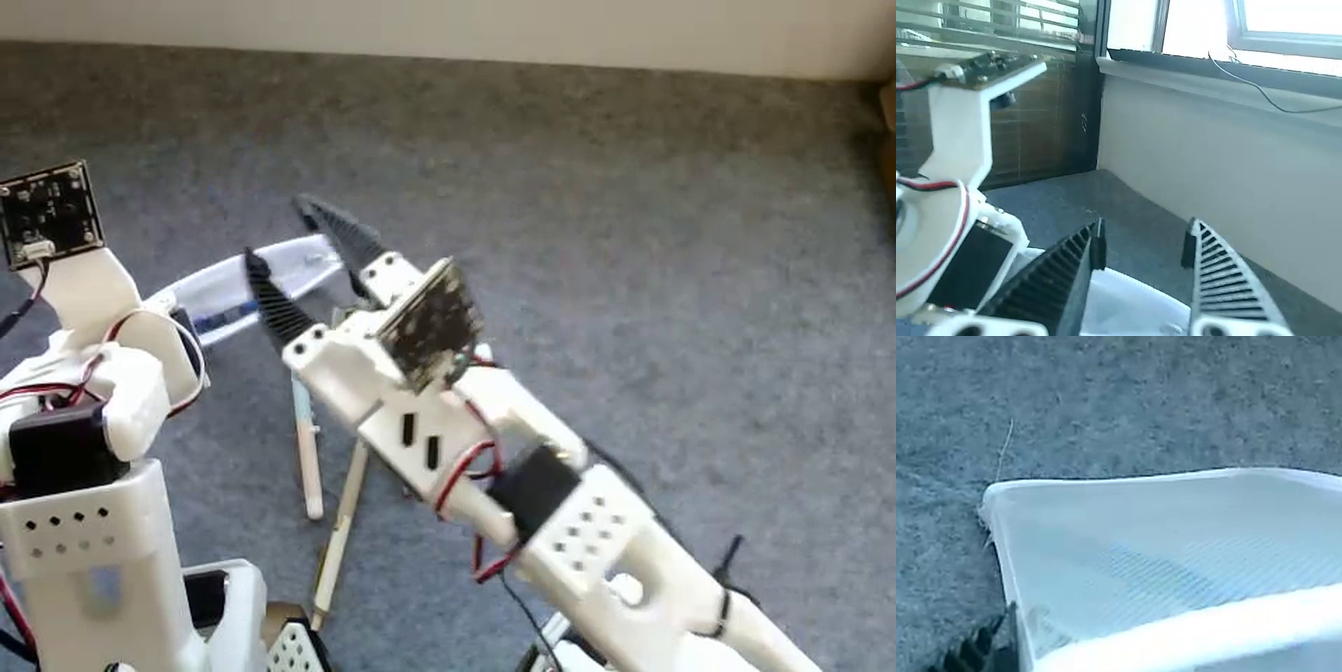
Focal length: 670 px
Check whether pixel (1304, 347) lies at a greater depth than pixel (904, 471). Yes
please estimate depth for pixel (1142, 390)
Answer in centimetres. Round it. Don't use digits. Thirty-two centimetres
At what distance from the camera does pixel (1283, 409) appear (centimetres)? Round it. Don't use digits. Thirty-three centimetres
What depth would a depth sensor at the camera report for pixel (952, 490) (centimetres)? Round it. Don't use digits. Twenty-nine centimetres
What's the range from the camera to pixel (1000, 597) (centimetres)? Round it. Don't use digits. Twenty-eight centimetres
